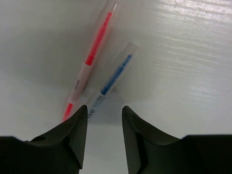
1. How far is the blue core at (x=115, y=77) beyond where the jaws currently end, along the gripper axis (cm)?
Around 1.9 centimetres
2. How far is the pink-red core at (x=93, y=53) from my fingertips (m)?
Around 0.051 metres
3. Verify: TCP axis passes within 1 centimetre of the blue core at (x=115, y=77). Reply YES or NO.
NO
